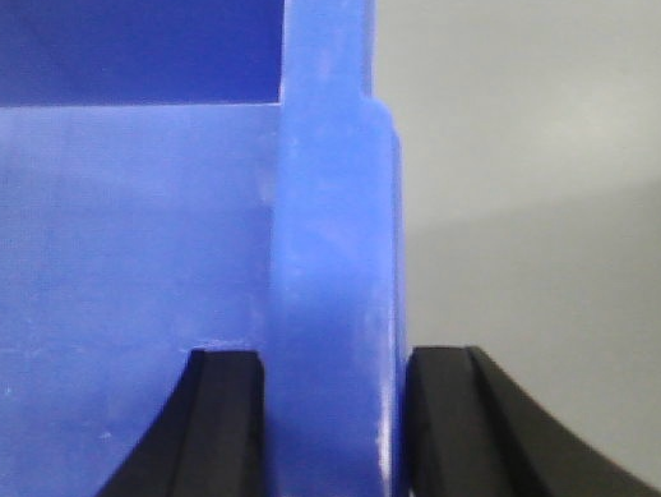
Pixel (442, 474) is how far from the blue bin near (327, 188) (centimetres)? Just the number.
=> 5.3
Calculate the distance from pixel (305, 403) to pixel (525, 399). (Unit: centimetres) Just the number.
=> 3.4
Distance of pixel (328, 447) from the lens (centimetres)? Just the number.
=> 10.1
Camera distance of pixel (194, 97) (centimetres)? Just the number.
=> 30.9
